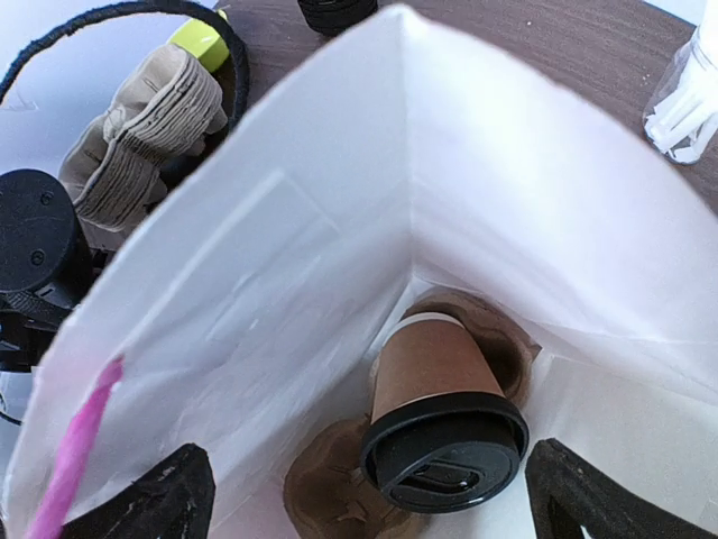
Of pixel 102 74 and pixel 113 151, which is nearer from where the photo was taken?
pixel 113 151

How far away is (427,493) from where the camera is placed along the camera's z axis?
155 millimetres

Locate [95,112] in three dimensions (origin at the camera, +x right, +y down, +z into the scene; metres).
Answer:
(-0.443, -0.253, 0.485)

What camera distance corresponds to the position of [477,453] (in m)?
0.14

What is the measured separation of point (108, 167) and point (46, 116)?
289 millimetres

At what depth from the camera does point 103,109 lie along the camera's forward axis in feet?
1.62

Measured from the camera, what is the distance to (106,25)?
417mm

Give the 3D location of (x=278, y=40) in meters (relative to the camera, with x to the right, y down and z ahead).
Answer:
(-0.111, -0.293, 0.428)

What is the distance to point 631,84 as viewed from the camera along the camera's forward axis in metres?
0.29

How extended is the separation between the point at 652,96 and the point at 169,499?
18.23 inches

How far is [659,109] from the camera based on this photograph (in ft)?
0.82

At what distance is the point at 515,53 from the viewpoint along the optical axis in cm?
33.4

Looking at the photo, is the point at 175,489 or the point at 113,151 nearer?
the point at 175,489

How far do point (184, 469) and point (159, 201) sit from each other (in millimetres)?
406

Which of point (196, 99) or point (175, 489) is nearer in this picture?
point (175, 489)

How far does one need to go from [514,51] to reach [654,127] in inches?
6.47

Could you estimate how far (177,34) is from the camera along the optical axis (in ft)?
1.42
